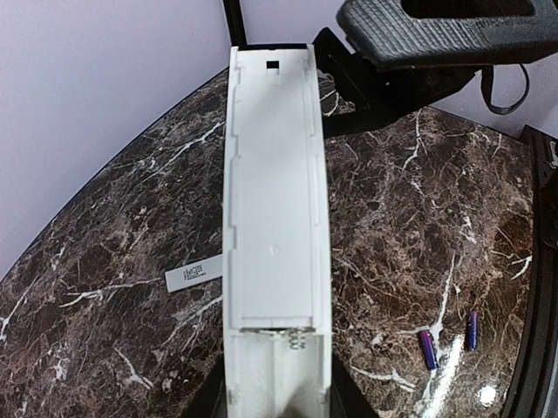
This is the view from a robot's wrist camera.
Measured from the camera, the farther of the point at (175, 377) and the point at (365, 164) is the point at (365, 164).
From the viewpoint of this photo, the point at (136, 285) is 34.8cm away.
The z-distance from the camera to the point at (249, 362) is 7.2cm.
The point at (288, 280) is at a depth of 7.4cm.
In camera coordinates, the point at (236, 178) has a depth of 8.1cm.
